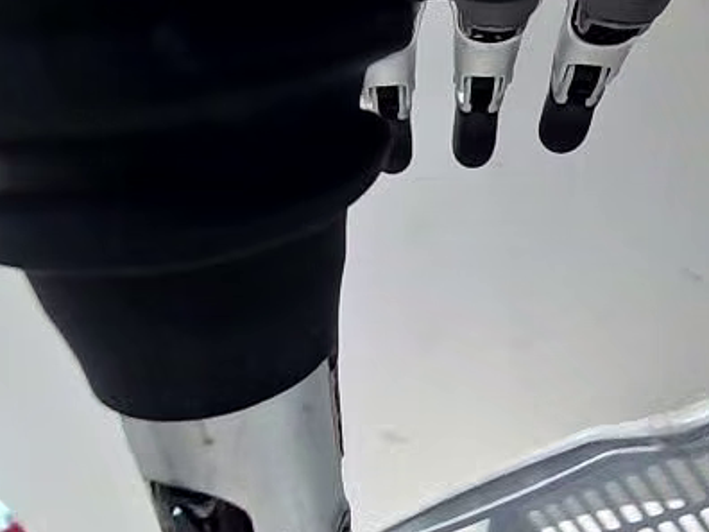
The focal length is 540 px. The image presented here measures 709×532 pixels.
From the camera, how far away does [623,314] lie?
2.028 feet

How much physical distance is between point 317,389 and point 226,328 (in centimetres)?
2.2

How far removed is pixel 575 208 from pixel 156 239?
62.2cm

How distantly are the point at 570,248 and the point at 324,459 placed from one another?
0.585 meters

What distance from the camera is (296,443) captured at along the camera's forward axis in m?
0.093

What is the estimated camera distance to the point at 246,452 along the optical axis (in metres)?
0.090

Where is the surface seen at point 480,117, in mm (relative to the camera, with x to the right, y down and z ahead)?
(47, -56, 200)

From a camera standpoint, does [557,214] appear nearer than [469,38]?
No

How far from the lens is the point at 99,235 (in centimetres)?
6.4

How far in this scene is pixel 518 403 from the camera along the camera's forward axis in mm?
641

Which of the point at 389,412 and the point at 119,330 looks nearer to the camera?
the point at 119,330

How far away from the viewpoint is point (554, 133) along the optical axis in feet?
0.585

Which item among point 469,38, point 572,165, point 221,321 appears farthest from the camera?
point 572,165

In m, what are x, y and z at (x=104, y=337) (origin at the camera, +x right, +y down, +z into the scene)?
(-0.035, 0.010, 0.079)

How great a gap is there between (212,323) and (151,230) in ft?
0.057

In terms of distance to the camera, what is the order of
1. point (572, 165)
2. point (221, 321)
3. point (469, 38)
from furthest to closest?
point (572, 165)
point (469, 38)
point (221, 321)

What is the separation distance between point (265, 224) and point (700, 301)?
2.241 ft

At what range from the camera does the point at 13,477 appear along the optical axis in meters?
0.721

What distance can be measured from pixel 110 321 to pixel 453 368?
1.976 ft

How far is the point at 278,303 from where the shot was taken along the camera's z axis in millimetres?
77

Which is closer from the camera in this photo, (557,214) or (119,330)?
(119,330)

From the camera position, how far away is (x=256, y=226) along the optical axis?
0.215 ft

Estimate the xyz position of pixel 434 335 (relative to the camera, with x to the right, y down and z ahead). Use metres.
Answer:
(0.097, 0.085, 0.647)
